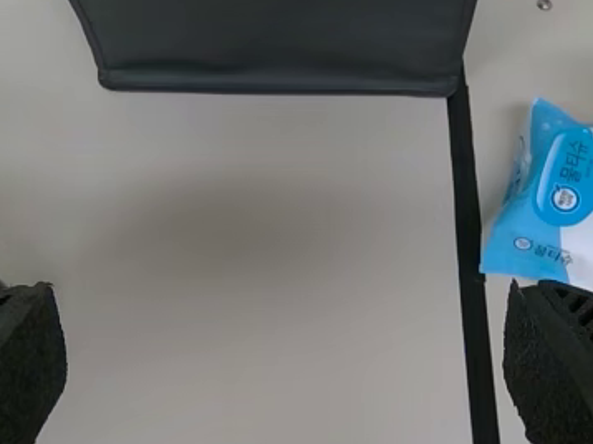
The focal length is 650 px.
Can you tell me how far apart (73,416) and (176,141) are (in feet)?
0.728

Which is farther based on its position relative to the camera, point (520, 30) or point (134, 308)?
point (520, 30)

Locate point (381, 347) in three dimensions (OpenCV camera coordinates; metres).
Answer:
(0.059, 0.086, 0.440)

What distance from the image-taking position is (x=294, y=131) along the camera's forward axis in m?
0.528

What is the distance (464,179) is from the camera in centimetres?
50.3

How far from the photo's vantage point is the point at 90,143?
20.79 inches

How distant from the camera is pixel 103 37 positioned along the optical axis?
1.678ft

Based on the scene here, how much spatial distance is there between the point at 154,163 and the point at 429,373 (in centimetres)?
26.3

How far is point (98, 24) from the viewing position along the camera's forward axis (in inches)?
19.66

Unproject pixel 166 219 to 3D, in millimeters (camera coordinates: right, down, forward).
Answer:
(-97, -1, 493)

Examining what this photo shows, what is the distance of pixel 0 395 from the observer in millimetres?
92

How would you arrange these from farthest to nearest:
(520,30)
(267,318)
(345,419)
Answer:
(520,30)
(267,318)
(345,419)

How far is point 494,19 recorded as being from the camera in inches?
22.88

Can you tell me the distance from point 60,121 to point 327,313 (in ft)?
0.888

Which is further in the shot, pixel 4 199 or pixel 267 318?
pixel 4 199

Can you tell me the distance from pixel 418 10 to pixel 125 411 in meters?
0.343

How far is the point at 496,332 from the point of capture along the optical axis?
444 millimetres

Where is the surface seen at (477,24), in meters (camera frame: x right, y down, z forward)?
(0.161, -0.175, 0.579)

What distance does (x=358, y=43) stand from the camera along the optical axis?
0.504 metres

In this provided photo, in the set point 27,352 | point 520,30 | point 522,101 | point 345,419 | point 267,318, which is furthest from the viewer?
point 520,30

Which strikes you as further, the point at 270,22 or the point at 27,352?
the point at 270,22

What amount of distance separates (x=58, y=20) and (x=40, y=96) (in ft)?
0.275

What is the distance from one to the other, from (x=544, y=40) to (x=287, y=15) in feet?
0.790
